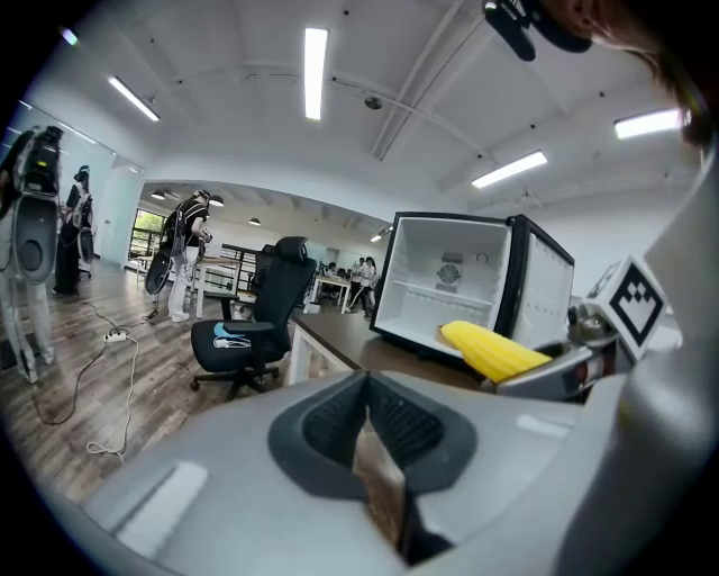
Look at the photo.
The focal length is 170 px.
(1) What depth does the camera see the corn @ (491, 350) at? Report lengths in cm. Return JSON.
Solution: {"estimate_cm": 14.0}
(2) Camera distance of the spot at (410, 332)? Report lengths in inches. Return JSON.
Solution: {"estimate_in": 24.3}
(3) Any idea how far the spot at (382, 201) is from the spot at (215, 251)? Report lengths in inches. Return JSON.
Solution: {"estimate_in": 122.0}
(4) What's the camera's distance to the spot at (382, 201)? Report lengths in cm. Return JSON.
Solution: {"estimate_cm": 319.5}
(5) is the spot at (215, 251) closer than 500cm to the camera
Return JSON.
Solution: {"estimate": true}
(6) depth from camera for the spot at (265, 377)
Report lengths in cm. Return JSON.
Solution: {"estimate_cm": 116.8}
